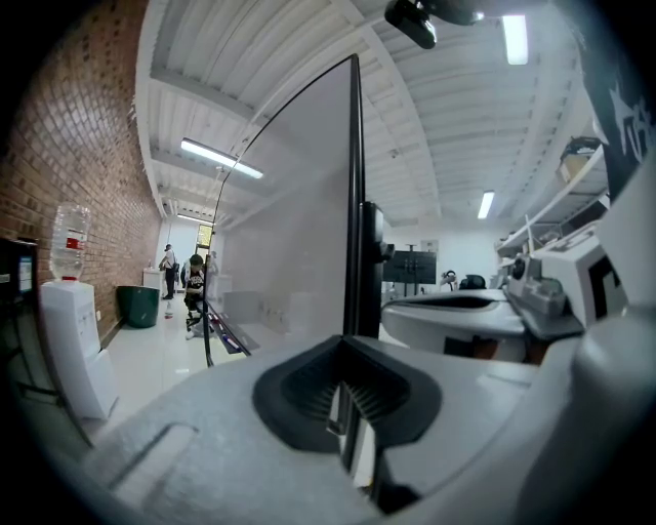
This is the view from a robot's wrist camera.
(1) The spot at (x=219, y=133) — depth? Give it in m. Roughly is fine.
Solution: ~1.34 m
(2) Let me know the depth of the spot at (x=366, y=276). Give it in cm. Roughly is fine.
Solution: ~12 cm
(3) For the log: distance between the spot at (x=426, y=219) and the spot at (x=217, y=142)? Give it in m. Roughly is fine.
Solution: ~4.33 m
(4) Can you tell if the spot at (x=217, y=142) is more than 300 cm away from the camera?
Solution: no
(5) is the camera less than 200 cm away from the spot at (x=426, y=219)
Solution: no
